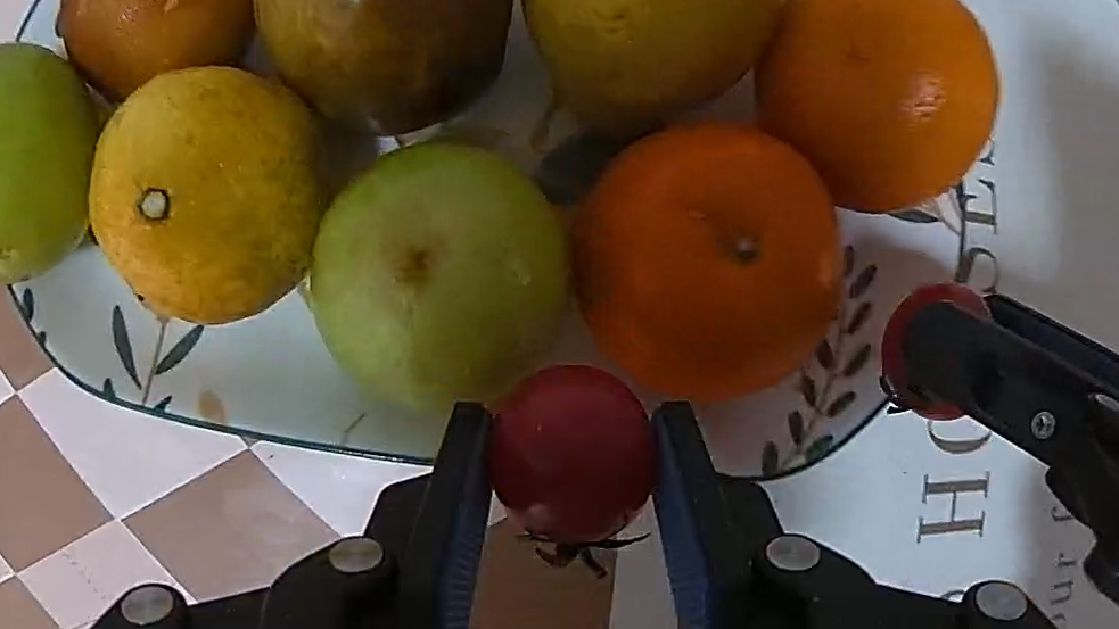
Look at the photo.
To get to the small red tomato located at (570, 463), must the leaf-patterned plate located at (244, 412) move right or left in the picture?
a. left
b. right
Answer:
b
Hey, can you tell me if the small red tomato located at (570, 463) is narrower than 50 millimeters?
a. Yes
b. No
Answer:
a
